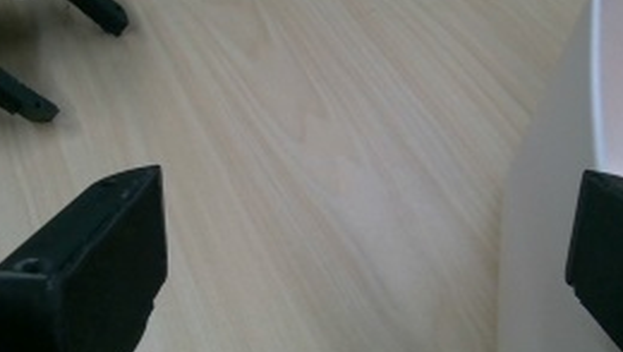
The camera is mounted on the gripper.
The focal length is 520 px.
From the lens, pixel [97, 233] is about 7.3 cm away.
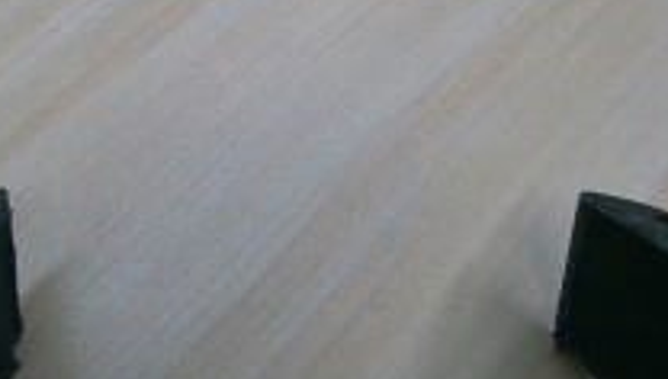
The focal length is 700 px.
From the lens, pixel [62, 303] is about 10.4 cm away.
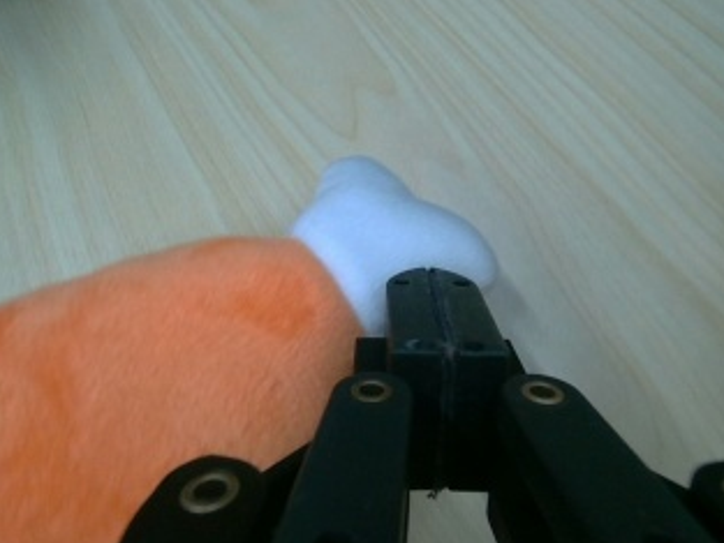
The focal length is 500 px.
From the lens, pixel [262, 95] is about 17.5 cm away.
